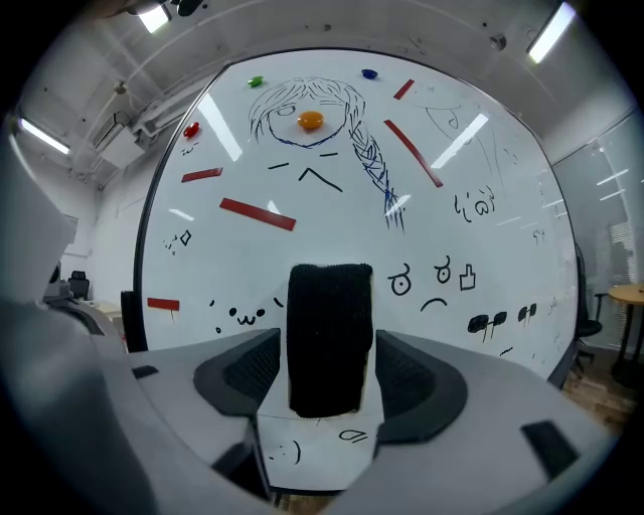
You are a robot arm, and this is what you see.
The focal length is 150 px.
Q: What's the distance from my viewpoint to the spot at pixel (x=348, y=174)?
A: 13.2 centimetres
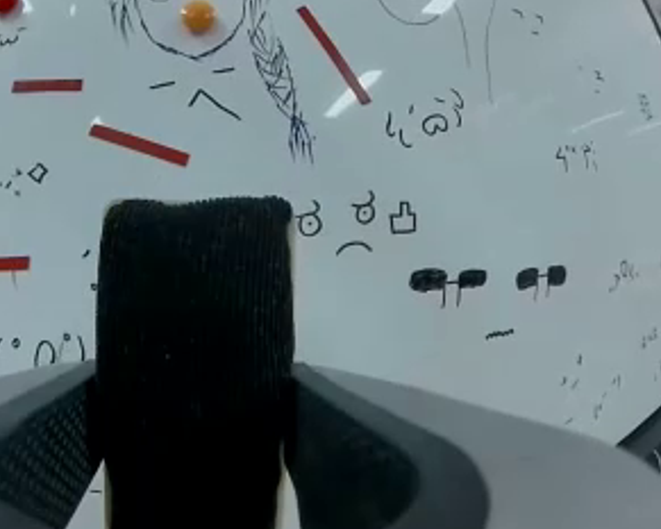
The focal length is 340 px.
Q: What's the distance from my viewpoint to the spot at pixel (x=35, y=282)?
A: 18.5 centimetres
